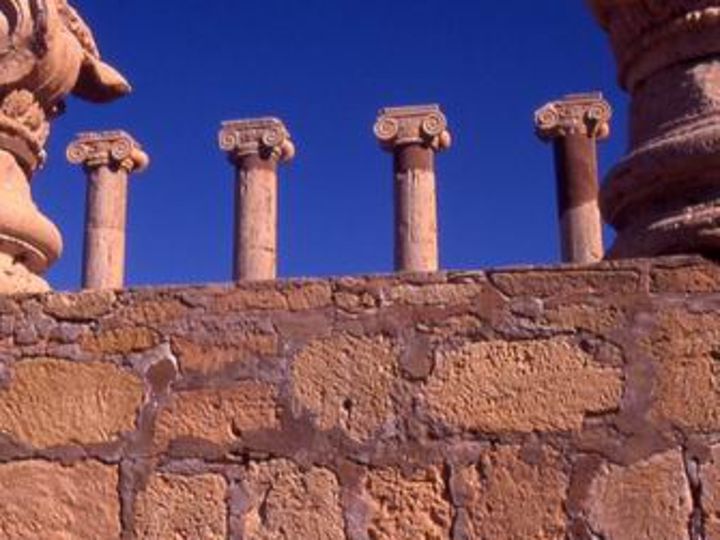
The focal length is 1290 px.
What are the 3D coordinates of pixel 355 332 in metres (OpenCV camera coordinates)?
(-0.01, 0.19, 3.97)

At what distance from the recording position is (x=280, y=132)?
1733 cm

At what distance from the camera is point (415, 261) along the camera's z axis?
16040 millimetres

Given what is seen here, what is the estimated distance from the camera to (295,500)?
3.84 m

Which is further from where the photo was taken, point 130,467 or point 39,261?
point 39,261

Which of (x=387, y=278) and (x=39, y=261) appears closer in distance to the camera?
(x=387, y=278)

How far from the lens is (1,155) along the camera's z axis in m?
4.81

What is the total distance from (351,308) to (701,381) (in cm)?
106

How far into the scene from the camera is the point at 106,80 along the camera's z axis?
17.4 feet

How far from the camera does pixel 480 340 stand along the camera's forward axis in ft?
12.8

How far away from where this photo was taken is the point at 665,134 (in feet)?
13.9

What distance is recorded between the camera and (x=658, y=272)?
3.86 m

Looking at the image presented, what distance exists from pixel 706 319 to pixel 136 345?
1747 millimetres

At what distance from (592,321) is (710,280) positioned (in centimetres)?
36

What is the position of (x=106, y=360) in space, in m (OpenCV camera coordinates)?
(-0.81, 0.29, 4.11)

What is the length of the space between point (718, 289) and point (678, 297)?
0.39 ft

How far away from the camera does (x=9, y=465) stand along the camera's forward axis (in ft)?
13.3

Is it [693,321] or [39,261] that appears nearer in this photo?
[693,321]

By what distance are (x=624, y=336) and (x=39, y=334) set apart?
6.08 feet

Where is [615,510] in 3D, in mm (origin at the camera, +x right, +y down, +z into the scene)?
(712, 670, 3644)

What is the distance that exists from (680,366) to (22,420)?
203 centimetres
